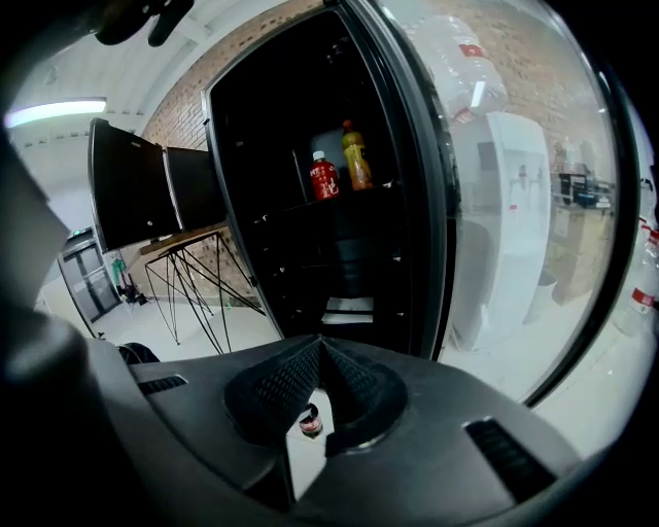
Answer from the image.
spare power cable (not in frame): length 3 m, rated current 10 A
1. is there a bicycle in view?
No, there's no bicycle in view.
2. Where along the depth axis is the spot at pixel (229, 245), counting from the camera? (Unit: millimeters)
From the lens, the spot at pixel (229, 245) is about 1147 millimeters away.
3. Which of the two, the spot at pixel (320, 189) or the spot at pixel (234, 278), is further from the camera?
Of the spot at pixel (320, 189) and the spot at pixel (234, 278), the one with the larger depth is the spot at pixel (234, 278).
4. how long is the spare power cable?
The spare power cable is 3 m long.
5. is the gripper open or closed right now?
The gripper looks open, with a gap between its fingers.
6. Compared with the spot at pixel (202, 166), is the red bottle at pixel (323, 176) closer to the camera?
yes
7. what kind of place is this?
Indoor room with brick walls
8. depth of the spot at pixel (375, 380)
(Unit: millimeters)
Seen from the camera, the spot at pixel (375, 380) lies at a depth of 61 millimeters.
